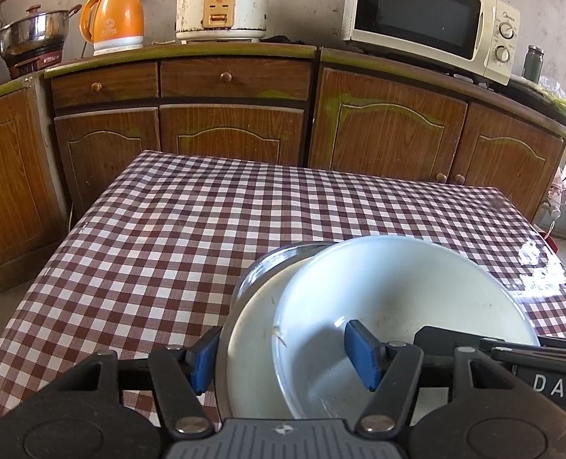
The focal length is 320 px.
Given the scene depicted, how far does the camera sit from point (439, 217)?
1.776ft

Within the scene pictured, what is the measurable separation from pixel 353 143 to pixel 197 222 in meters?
0.46

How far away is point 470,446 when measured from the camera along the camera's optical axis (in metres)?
0.04

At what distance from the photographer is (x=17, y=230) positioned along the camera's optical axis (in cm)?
78.1

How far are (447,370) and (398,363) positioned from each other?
20 millimetres

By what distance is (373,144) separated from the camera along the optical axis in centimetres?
74.6

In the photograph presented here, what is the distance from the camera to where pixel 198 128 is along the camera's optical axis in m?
0.76

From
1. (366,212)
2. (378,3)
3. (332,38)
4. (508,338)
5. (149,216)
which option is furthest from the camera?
(332,38)

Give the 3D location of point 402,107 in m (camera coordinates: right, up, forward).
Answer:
(0.285, 0.300, 0.684)

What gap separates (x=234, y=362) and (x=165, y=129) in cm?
78.5

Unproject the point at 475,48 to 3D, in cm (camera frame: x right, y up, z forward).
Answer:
(50.1, 49.7, 61.7)

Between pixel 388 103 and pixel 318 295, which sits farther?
pixel 388 103

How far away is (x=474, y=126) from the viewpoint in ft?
2.22

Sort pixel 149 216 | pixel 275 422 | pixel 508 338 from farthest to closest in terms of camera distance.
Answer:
pixel 149 216
pixel 508 338
pixel 275 422

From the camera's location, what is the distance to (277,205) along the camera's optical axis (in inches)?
20.35

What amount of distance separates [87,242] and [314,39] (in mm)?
1035

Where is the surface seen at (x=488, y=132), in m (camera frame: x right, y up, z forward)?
(0.541, 0.272, 0.678)

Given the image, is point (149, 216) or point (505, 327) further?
point (149, 216)

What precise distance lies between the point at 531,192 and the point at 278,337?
3.309 ft

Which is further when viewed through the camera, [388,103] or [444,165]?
[444,165]

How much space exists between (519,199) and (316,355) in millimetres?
958

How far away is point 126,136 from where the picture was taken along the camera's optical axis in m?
0.77

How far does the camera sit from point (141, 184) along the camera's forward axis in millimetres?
539
